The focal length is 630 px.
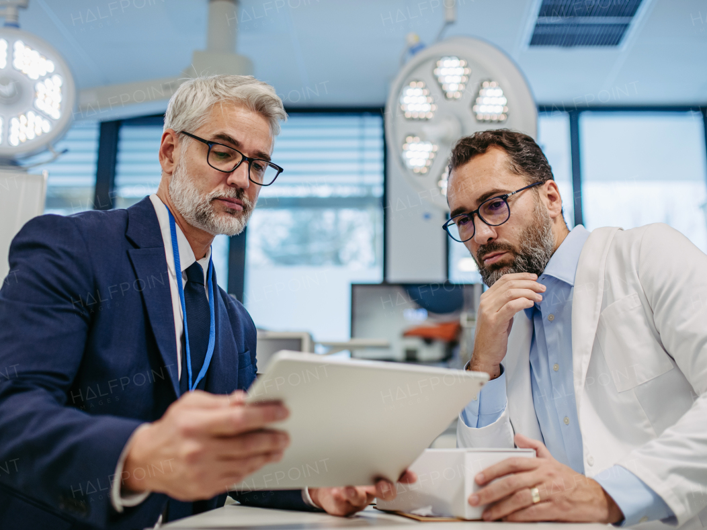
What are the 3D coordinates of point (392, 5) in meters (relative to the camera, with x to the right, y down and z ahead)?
(0.24, -1.57, 3.80)

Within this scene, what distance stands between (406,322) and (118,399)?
2585 millimetres

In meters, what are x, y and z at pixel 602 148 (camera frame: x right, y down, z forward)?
(1.99, -0.93, 4.97)

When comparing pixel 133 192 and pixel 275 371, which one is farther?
pixel 133 192

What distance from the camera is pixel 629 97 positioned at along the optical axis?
4.82 metres

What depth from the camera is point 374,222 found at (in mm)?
4876

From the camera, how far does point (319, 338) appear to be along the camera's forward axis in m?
4.74

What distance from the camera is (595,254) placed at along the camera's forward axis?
1440mm

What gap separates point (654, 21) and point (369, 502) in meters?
3.86

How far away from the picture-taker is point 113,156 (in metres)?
5.09

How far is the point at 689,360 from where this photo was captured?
116 cm

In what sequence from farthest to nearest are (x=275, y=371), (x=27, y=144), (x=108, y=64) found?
(x=108, y=64) → (x=27, y=144) → (x=275, y=371)

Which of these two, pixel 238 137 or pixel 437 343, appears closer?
pixel 238 137

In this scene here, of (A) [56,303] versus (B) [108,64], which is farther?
(B) [108,64]

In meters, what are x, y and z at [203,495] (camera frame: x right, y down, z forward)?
(-0.17, 0.27, 0.75)

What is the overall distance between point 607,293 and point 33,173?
1.98 metres

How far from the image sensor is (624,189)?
484 centimetres

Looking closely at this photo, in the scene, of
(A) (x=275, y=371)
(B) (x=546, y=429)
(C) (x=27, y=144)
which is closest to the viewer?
(A) (x=275, y=371)

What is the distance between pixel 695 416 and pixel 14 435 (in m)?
1.03

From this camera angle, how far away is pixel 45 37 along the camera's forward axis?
4211mm

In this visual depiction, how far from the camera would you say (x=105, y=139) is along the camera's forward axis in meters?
5.11

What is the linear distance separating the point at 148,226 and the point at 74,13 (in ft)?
10.9

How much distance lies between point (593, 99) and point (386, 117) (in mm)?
3227
